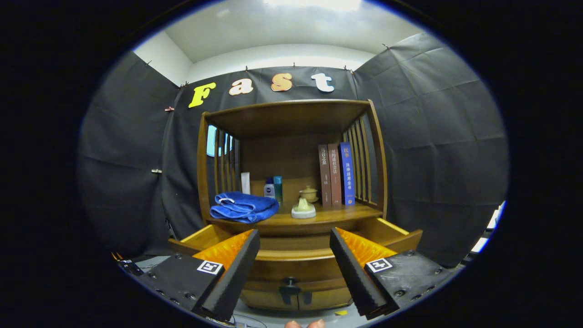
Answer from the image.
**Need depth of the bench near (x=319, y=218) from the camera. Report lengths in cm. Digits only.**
39.9

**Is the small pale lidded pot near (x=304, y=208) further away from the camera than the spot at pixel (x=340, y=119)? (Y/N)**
N

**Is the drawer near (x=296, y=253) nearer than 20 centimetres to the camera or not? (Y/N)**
N

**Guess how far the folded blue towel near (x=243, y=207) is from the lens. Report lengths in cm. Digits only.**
41.3

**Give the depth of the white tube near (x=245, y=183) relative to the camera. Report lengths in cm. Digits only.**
65.0

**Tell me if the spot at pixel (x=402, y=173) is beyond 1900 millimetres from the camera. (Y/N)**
N

